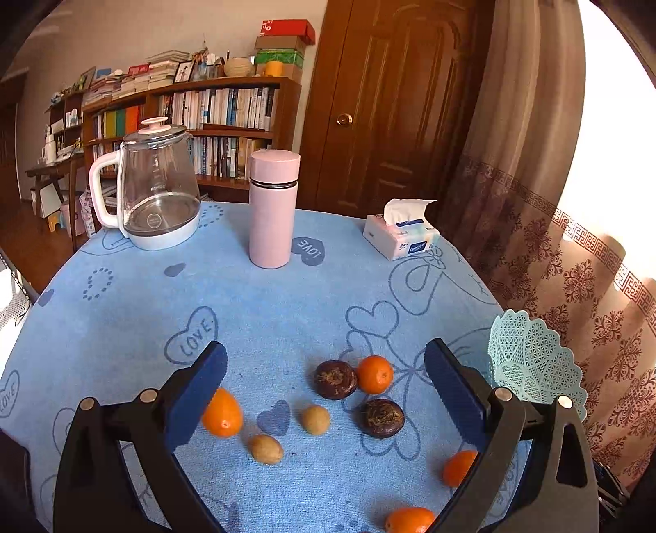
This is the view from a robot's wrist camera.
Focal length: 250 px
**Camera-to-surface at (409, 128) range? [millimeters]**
~1058 millimetres

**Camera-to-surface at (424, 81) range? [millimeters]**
~898 millimetres

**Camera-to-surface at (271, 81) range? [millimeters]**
~810 millimetres

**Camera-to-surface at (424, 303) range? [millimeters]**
~355 millimetres

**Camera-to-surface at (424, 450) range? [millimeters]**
~184 millimetres

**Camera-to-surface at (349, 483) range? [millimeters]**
~156 millimetres

